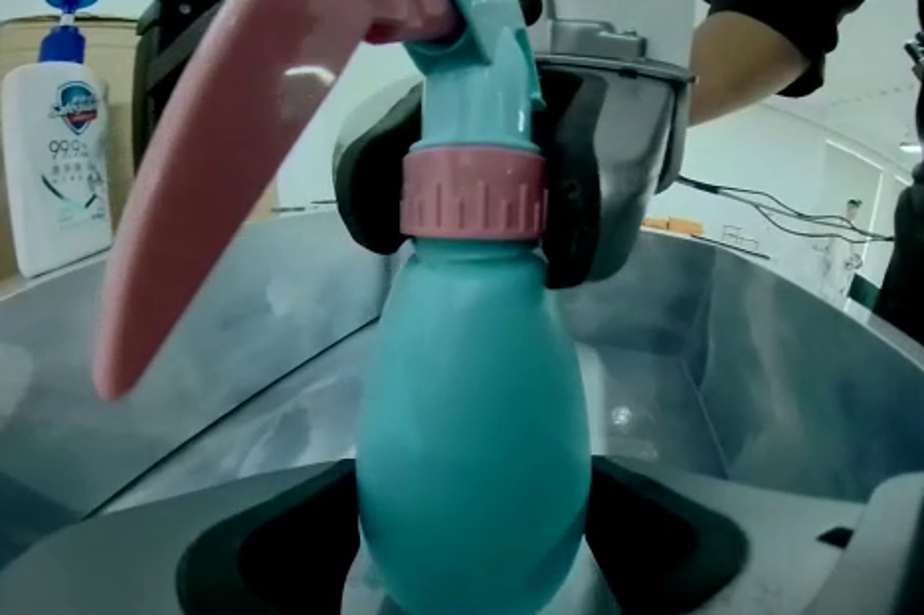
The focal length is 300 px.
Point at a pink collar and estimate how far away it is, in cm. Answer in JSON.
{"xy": [471, 194], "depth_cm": 4.0}
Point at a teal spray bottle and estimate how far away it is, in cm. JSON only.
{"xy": [471, 463], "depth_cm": 4.3}
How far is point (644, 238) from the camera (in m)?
0.266
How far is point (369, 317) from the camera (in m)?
0.355
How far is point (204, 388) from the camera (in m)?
0.173
